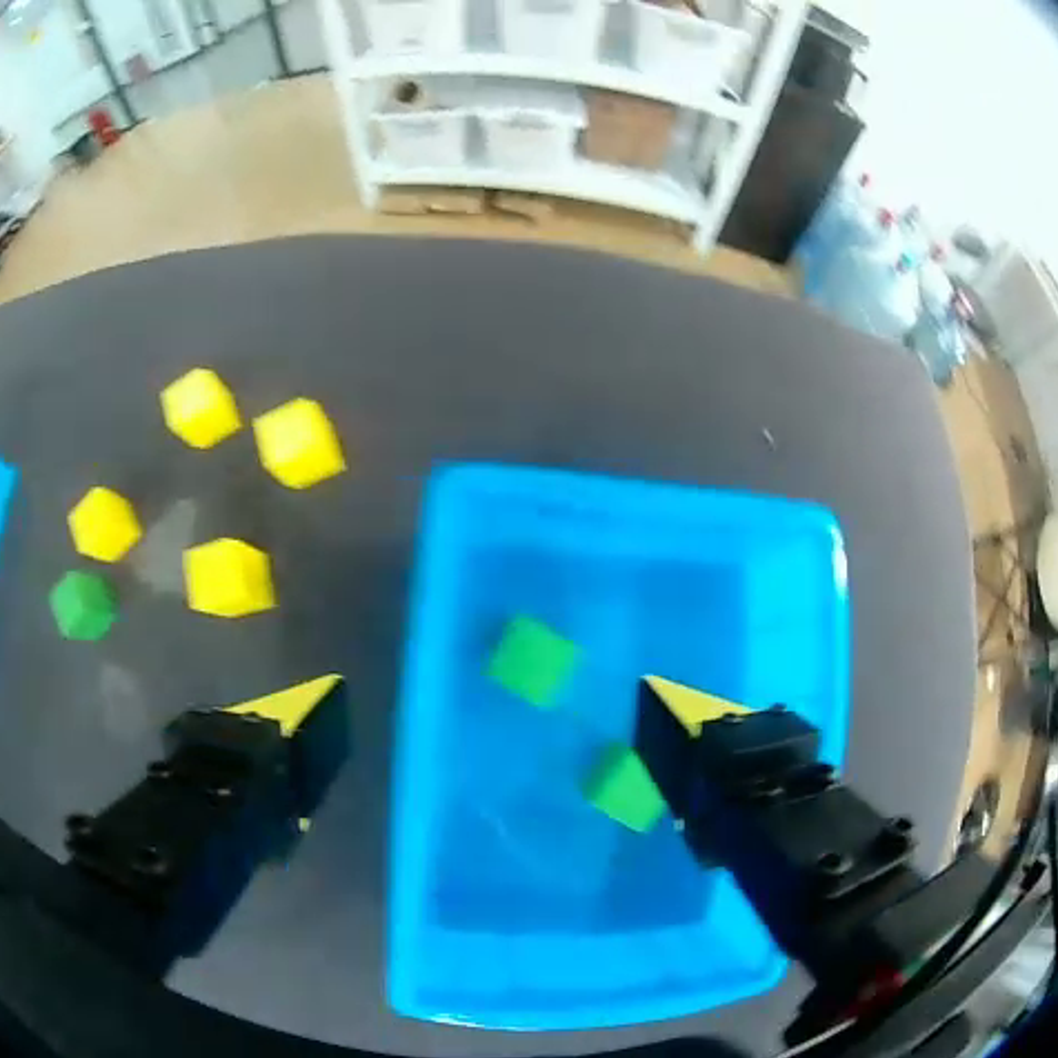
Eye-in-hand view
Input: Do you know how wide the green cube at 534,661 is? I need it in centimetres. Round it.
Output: 3 cm
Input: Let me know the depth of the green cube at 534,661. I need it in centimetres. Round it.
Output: 18 cm
